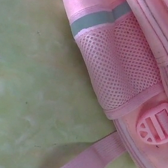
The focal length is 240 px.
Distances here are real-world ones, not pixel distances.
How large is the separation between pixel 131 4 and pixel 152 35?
0.04 meters

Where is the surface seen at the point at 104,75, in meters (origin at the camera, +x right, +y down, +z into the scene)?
(0.018, -0.008, 0.208)

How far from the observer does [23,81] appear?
210 mm

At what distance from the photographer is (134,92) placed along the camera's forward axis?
208 mm

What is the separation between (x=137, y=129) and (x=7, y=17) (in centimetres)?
15.3

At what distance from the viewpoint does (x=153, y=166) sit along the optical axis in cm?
21.6

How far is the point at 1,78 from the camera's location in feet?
0.66

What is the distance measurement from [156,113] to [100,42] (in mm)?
79

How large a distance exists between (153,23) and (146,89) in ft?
0.19

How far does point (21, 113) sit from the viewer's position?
0.678ft

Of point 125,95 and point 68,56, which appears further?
point 68,56

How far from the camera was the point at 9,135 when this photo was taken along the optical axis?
0.20m

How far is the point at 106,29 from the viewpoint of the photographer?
194 millimetres

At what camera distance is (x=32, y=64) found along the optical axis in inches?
8.48

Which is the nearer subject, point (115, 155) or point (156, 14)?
point (156, 14)

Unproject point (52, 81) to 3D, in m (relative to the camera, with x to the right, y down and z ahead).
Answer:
(-0.030, -0.002, 0.225)

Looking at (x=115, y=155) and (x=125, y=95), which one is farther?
(x=115, y=155)

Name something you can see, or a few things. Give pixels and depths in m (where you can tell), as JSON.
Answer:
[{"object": "round pink buckle", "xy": [159, 124], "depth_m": 0.205}, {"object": "mesh side pocket", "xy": [122, 65]}]
